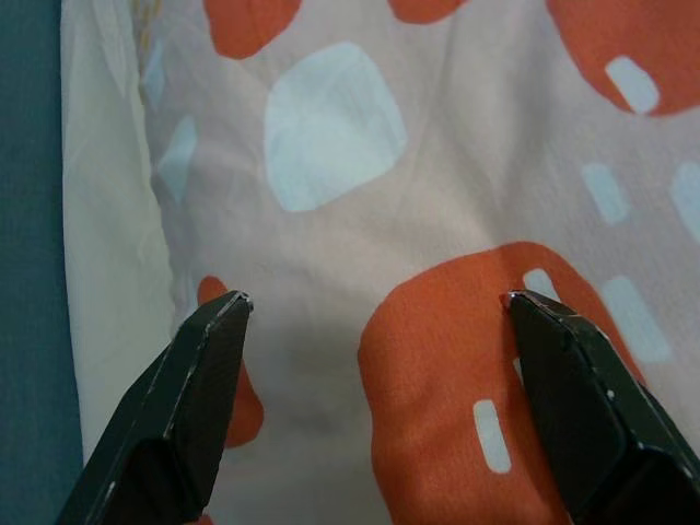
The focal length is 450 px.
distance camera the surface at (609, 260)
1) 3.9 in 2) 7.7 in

1

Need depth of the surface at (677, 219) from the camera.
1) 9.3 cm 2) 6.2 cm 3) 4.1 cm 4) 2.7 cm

1

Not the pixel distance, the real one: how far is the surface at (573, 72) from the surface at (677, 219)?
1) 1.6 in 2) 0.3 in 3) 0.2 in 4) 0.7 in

1

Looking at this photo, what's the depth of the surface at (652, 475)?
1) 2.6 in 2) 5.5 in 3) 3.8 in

1

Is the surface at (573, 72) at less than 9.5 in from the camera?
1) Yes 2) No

1

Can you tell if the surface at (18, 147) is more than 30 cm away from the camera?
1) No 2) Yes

2

